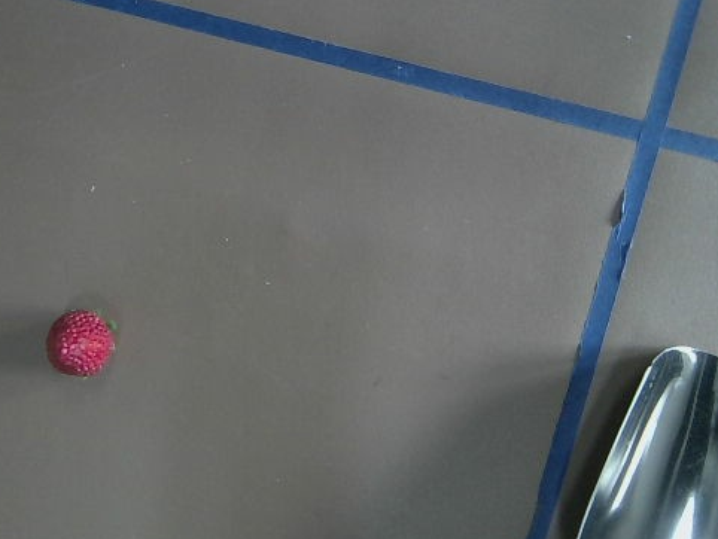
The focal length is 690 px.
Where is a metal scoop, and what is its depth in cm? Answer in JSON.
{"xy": [687, 515], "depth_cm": 30.2}
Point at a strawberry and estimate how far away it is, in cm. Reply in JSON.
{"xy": [81, 344], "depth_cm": 32.3}
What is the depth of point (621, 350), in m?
0.33
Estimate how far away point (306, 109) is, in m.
0.34
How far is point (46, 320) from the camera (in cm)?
35.3
